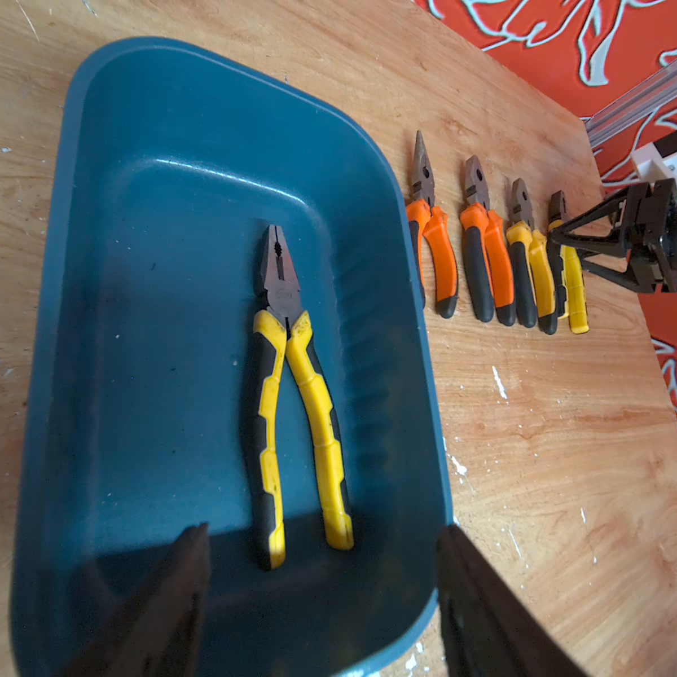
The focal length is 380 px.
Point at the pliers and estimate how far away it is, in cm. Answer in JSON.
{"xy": [426, 217], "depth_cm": 30.8}
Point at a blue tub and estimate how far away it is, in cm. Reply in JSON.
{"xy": [200, 151], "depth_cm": 21.7}
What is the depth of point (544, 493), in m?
0.320
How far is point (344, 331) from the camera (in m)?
0.244
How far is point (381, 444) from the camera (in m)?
0.212
